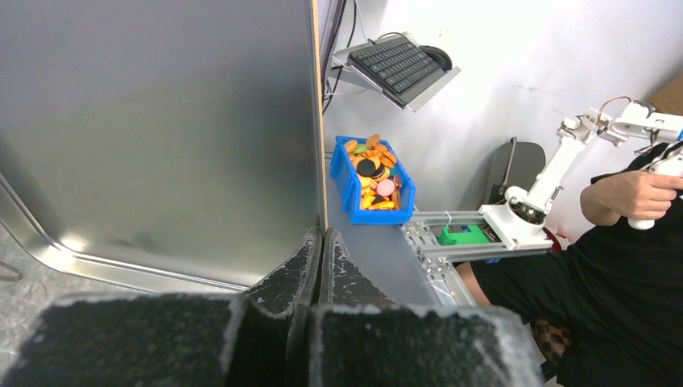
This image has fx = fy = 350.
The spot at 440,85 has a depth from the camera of 81 cm.
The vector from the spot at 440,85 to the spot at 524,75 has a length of 77 cm.
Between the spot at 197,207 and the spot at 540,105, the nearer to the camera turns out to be the spot at 197,207.
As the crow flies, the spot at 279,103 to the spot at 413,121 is 123 cm.
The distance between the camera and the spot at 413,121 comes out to 129 cm.
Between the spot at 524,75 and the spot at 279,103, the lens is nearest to the spot at 279,103.
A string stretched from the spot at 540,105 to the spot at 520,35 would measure 41 cm.
